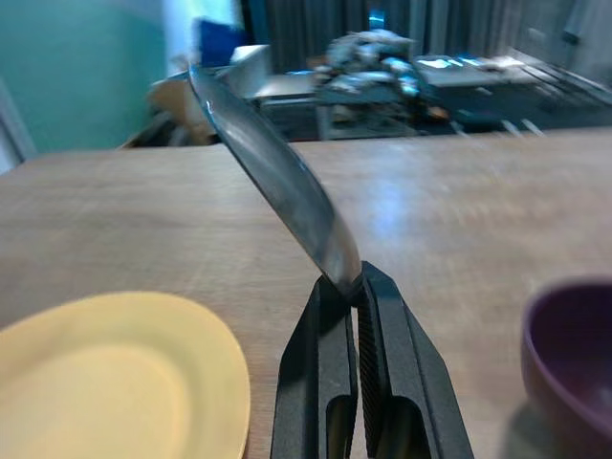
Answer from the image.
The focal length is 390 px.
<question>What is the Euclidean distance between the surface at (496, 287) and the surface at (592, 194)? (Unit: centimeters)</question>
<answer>17.7</answer>
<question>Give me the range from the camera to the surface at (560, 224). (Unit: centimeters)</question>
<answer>32.5</answer>
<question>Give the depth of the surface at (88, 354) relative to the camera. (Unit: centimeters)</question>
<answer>23.8</answer>
